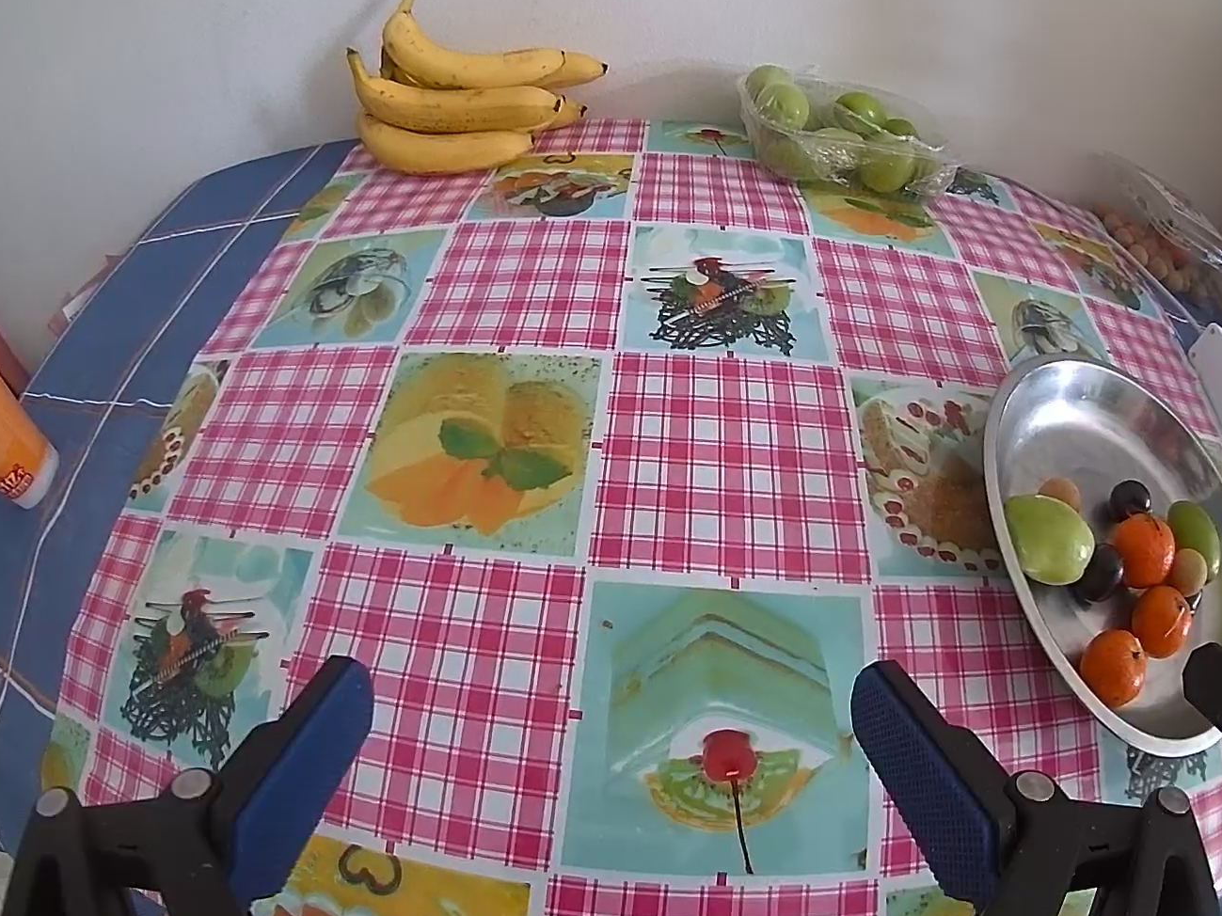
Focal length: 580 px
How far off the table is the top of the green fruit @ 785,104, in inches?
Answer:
2.8 in.
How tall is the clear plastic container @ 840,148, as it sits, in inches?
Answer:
2.2 in.
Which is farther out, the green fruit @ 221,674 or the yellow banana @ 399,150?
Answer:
The yellow banana.
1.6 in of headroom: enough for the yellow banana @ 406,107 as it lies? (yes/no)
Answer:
No.
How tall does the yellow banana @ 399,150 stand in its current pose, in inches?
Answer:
1.9 in.
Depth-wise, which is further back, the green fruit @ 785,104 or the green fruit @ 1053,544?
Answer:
The green fruit @ 785,104.
